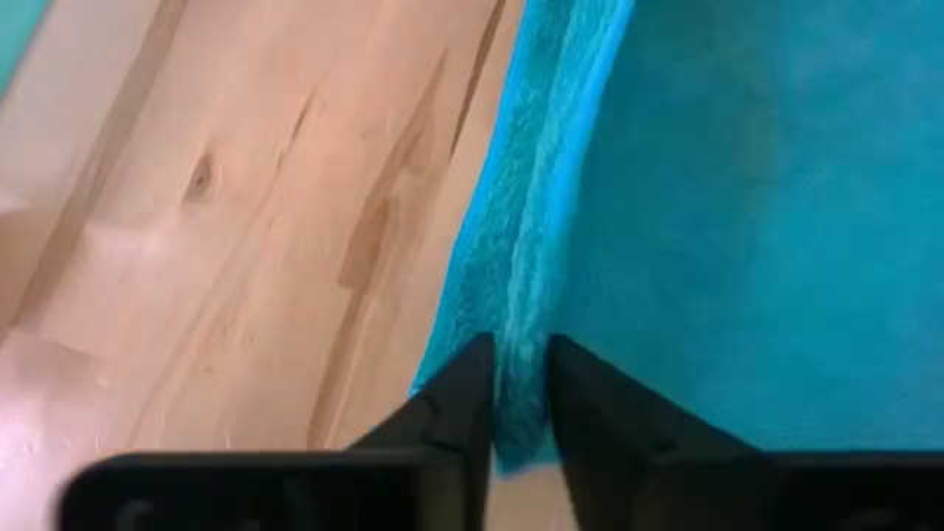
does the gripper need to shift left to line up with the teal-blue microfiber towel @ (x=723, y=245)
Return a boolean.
False
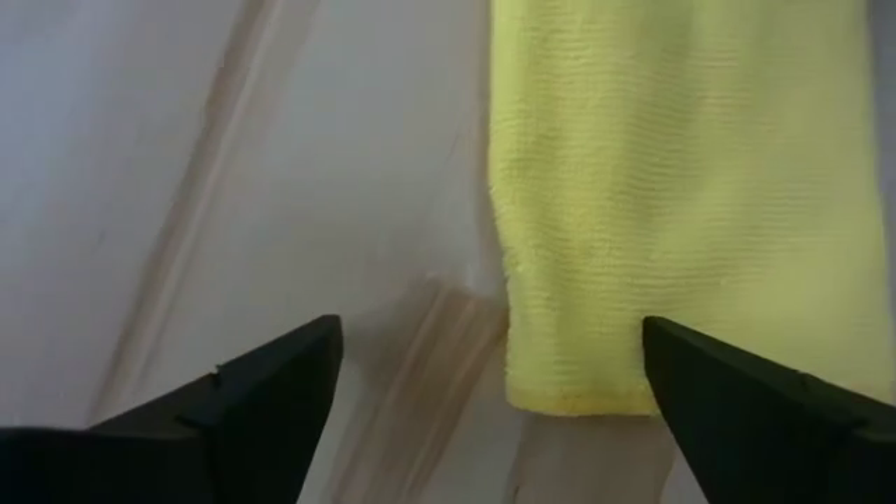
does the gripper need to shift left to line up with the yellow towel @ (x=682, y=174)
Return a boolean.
False
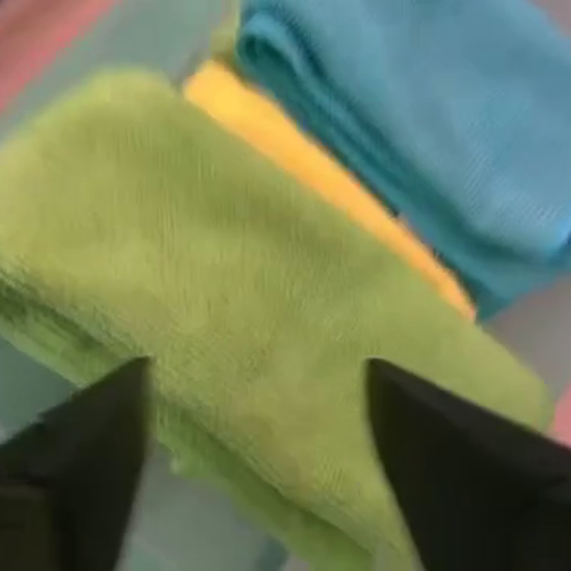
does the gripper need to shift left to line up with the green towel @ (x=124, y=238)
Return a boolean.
True
